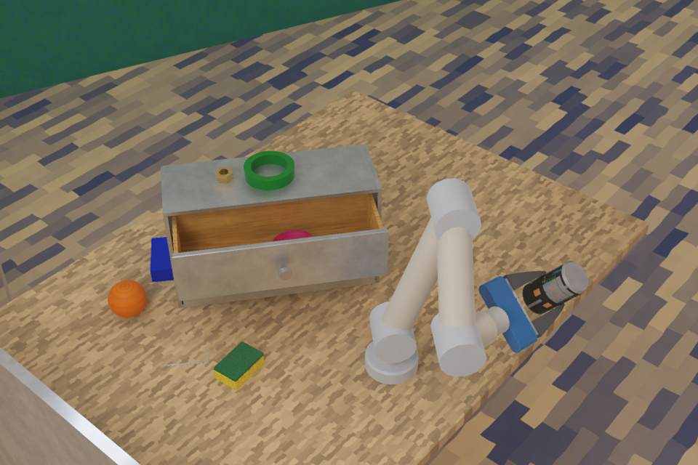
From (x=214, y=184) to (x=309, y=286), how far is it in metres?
0.31

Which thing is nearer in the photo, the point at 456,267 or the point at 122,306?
the point at 456,267

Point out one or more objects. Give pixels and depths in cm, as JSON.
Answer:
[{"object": "can", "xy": [555, 288], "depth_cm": 175.5}, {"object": "nut", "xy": [224, 175], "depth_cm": 191.9}]

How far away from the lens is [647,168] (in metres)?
3.67

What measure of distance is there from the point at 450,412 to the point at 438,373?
0.324 feet

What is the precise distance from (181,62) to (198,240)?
2.52m

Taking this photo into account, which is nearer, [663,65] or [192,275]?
[192,275]

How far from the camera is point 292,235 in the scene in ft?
6.47

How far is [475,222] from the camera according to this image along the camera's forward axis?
1.61m

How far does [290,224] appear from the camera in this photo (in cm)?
197.9

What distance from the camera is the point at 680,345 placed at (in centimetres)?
295.4

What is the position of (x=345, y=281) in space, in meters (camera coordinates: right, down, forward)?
(-0.007, 0.107, 2.044)

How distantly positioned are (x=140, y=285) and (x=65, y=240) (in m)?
1.48

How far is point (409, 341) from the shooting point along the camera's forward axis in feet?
5.87

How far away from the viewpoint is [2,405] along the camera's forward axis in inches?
62.91

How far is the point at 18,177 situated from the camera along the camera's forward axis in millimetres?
3640

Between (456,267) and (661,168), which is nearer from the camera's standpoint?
(456,267)

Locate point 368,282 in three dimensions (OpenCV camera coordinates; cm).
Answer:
(4.4, 10.9, 205.8)
